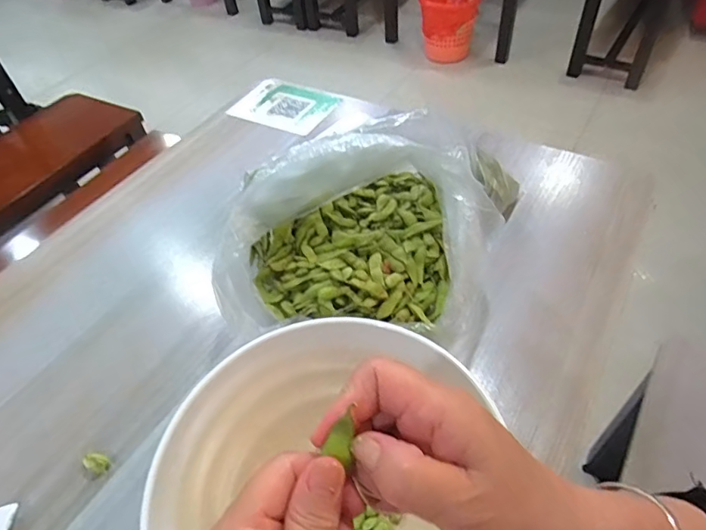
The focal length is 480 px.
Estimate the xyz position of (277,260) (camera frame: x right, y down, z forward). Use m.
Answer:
(-0.074, -0.004, 0.473)

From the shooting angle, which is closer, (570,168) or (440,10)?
(570,168)

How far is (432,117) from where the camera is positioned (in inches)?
89.39

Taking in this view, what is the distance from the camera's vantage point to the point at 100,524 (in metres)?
0.365

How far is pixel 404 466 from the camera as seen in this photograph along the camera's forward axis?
0.191 m

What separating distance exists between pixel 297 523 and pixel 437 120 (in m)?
2.276

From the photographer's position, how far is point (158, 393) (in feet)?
1.451

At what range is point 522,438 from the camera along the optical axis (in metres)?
0.395

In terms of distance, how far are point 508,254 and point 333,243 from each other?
0.578ft

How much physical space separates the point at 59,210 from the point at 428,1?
5.717ft

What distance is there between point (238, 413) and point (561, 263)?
0.344 meters

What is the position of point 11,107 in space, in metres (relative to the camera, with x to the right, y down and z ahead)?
(-1.044, -0.480, 1.477)

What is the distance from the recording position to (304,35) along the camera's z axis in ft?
8.774

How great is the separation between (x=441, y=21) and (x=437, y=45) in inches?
4.36

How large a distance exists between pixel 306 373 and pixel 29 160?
1.428 m

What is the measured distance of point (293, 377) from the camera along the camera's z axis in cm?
35.9

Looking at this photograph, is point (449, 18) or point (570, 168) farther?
point (449, 18)

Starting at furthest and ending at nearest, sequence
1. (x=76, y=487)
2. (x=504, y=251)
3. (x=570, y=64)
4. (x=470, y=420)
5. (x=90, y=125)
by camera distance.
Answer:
(x=570, y=64) > (x=90, y=125) > (x=504, y=251) > (x=76, y=487) > (x=470, y=420)

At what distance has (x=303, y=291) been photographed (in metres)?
0.454

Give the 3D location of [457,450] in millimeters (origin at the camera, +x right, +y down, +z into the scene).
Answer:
(42, 74, 193)

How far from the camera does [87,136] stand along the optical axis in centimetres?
139.0

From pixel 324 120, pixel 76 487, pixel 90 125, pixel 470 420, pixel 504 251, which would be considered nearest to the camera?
pixel 470 420

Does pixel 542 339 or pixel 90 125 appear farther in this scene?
pixel 90 125
